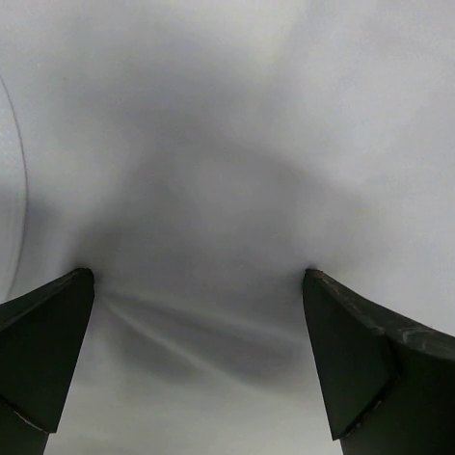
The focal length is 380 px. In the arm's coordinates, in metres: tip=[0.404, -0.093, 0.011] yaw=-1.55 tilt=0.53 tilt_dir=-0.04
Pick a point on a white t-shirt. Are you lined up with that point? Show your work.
White t-shirt: at (217, 148)
Where the gripper would land: (195, 277)
Gap right in the image ≈ 0.009 m
Gap up in the image ≈ 0.050 m
Image right, in the arm's axes = (cos(yaw), sin(yaw)) = (cos(-1.55), sin(-1.55)) = (0.021, -1.000)
Image up, in the arm's axes = (-sin(yaw), cos(yaw)) = (1.000, 0.021)
Move = gap right × image right + gap up × image up = 0.009 × (0.021, -1.000) + 0.050 × (1.000, 0.021) = (0.050, -0.008) m
New position = tip + move = (0.404, -0.093) + (0.050, -0.008) = (0.454, -0.101) m
Distance to move = √(0.050² + (-0.008)²) = 0.051 m
Lined up (within 0.02 m)? 0.051 ≥ 0.02, so no
